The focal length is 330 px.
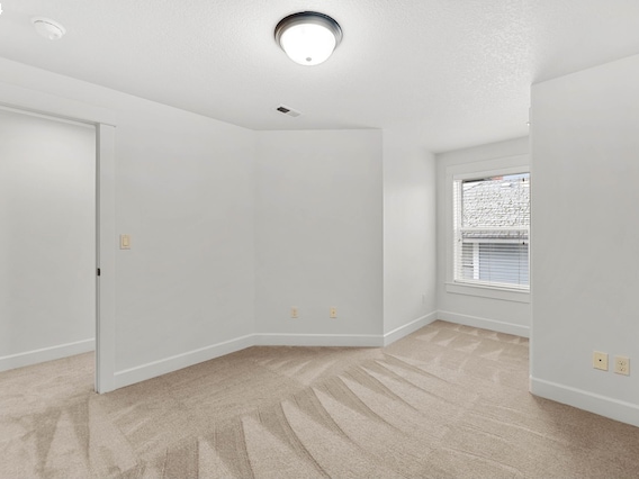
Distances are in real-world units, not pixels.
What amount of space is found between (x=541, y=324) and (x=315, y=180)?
245 cm

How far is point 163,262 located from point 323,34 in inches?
89.8

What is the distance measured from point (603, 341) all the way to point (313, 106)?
2.86m

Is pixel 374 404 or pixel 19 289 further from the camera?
pixel 19 289

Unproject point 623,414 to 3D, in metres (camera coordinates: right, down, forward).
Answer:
(2.01, 1.16, 2.20)

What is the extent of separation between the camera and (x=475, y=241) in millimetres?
4512

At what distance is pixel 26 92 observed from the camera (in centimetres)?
218

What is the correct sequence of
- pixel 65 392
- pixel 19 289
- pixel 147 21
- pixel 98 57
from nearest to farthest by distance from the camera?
1. pixel 147 21
2. pixel 98 57
3. pixel 65 392
4. pixel 19 289

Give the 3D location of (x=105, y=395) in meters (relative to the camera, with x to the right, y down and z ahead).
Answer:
(-1.67, 1.22, 2.50)

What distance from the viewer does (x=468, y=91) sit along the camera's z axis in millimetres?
2690

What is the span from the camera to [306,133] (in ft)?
11.9

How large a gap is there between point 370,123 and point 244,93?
1.37m

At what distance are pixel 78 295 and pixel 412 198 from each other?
4.06m

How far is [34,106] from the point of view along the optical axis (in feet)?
7.25

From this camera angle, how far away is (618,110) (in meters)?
2.25

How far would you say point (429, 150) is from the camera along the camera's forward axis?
179 inches

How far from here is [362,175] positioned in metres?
3.62

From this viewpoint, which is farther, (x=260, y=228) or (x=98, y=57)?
(x=260, y=228)

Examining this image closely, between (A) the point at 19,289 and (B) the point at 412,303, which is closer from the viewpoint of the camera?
(A) the point at 19,289

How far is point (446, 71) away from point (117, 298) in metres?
3.09

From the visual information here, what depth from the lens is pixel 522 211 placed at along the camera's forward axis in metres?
4.12

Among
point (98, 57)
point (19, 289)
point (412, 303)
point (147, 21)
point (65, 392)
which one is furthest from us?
point (412, 303)

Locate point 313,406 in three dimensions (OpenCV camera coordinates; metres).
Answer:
(-0.05, 1.20, 2.34)
